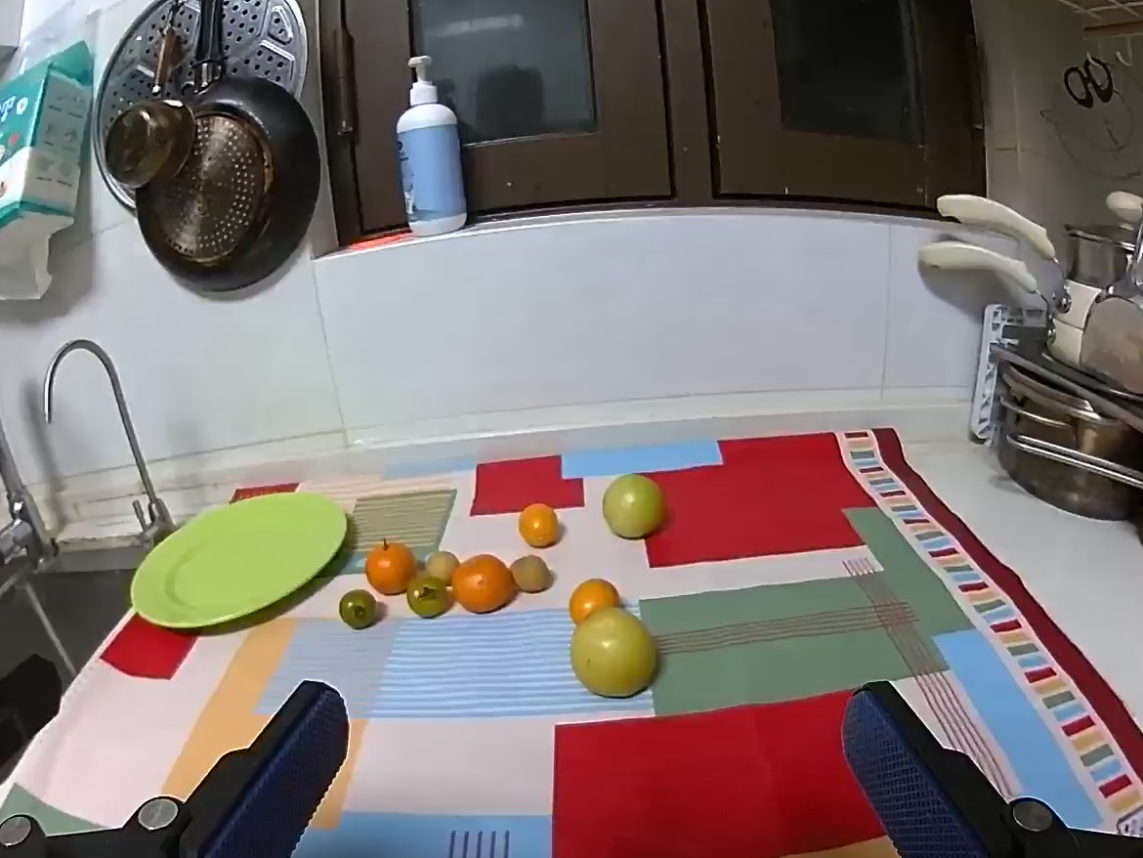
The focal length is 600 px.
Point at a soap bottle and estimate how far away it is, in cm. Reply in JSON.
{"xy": [427, 130], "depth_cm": 47.1}
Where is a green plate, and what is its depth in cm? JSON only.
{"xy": [232, 563], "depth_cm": 48.0}
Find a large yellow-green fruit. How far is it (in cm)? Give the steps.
Pixel: (612, 646)
Opposite edges: (613, 608), (613, 696)
Size in the image = 696 - 608 = 88 px
Physical size ~ 4.9 cm
Depth = focal length * physical size / size in the image = 600 * 4.9 / 88 = 33.4 cm
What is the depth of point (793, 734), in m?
0.30
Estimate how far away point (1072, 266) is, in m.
0.43
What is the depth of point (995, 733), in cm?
26.9
